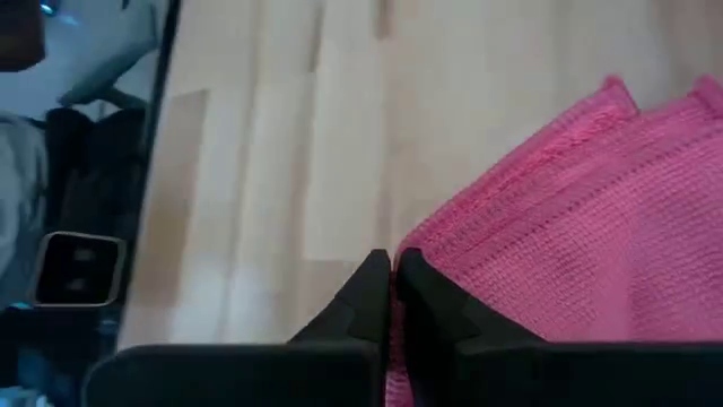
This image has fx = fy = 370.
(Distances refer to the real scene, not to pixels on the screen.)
How far would I have to move to get from the spot at pixel (255, 332) to the spot at pixel (552, 257) in a straight line? Answer: 141 mm
how far is the spot at pixel (488, 240) from the spot at pixel (411, 86) in real life Answer: 85 mm
What is the distance between the spot at pixel (114, 183) and the spot at pixel (305, 310), measured point to point? Answer: 178 mm
